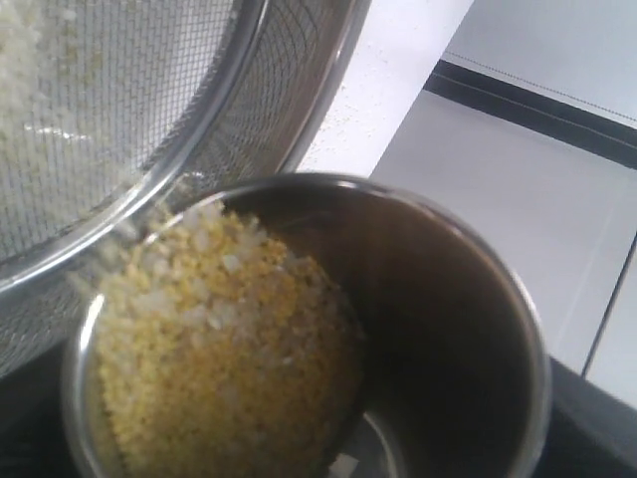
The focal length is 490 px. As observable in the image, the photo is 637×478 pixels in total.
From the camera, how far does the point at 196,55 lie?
0.664 feet

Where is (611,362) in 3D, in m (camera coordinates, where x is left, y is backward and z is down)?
(-0.512, -0.866, 0.248)

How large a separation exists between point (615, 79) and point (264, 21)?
0.894 metres

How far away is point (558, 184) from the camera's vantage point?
934mm

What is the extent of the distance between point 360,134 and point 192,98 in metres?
0.276

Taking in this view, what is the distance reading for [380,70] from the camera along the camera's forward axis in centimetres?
45.0

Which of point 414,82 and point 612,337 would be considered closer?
point 414,82

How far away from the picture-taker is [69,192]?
173 mm

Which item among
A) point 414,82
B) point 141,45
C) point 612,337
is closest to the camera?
point 141,45

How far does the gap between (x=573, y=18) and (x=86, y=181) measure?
970 mm

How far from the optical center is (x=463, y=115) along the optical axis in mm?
983

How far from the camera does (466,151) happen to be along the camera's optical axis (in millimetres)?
973

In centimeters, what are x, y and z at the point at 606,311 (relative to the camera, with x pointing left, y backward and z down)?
(-51.4, -88.4, 16.0)

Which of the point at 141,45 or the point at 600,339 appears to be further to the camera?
the point at 600,339

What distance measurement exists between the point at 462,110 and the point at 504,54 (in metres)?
0.124

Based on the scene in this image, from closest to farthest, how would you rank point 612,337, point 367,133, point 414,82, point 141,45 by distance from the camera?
point 141,45 → point 367,133 → point 414,82 → point 612,337

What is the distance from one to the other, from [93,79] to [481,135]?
0.907m

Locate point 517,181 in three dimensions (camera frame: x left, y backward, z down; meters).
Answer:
(-0.381, -0.947, -0.076)

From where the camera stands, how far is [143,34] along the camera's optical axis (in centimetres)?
17.6

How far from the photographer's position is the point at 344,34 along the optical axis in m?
0.188

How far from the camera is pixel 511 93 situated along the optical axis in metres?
0.949

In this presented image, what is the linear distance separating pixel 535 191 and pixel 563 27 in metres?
0.302

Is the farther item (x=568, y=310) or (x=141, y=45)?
(x=568, y=310)
